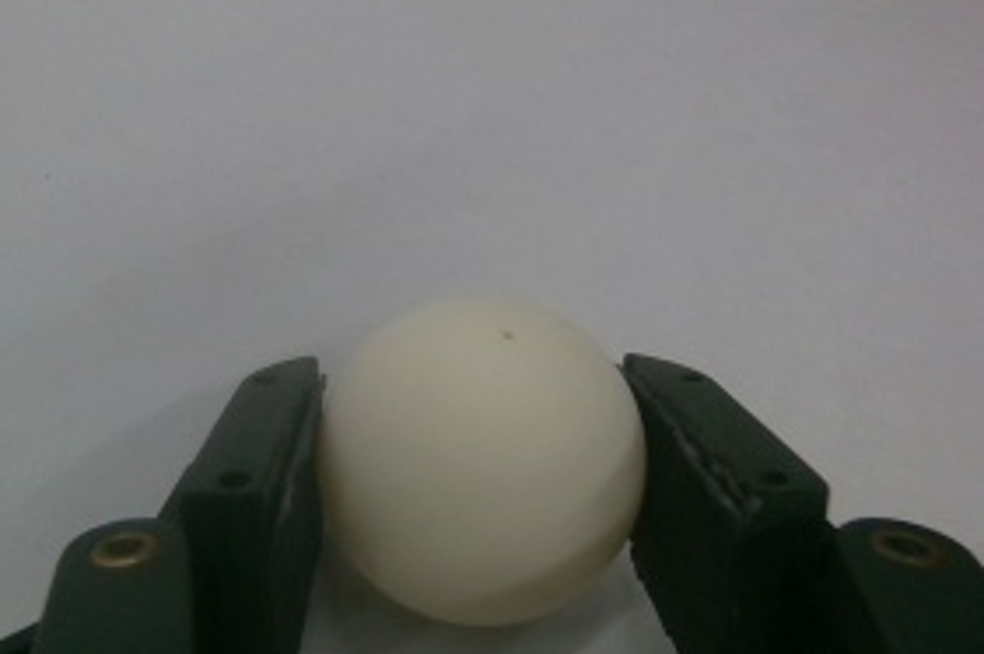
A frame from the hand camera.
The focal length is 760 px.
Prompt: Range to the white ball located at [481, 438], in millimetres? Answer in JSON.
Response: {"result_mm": 74}

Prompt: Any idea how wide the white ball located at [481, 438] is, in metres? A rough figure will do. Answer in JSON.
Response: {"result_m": 0.03}

